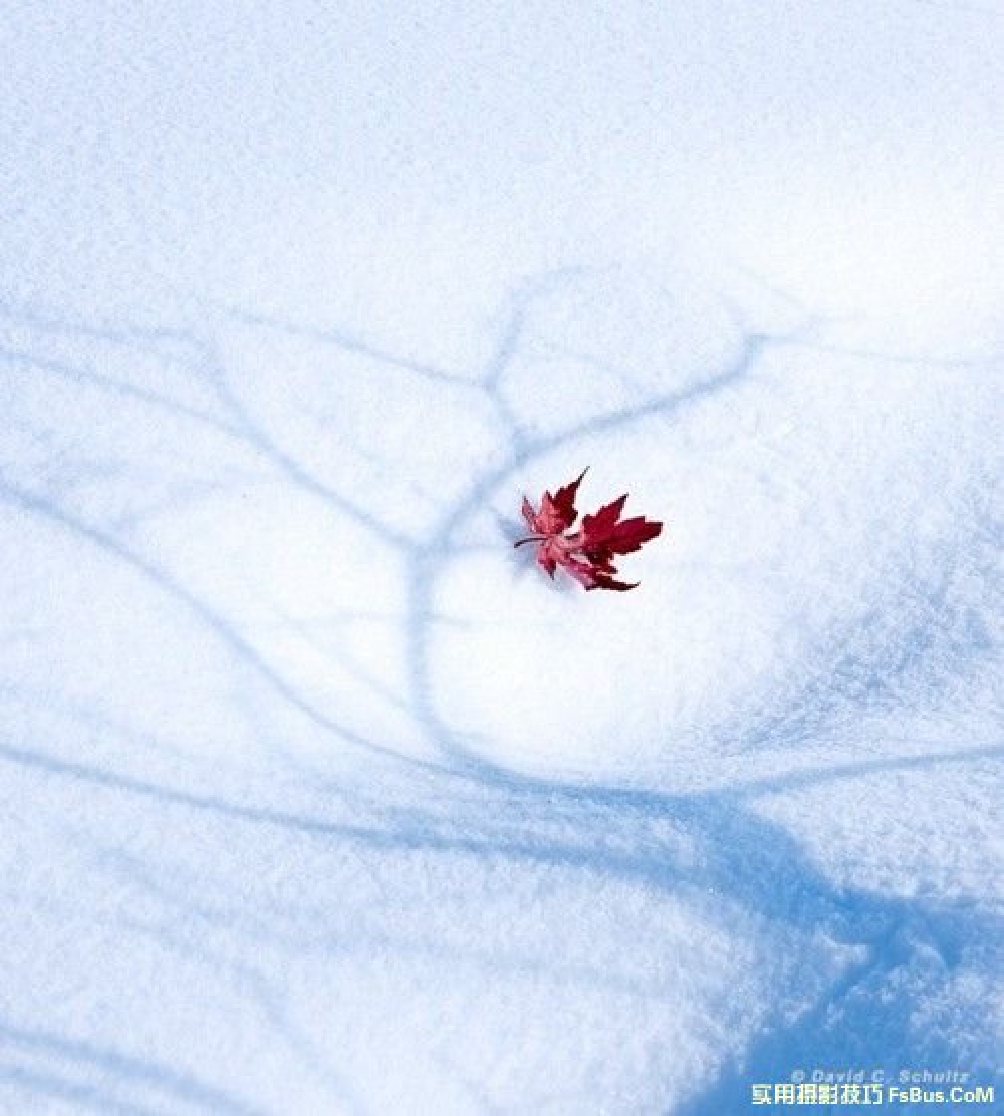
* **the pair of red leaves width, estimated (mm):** 70
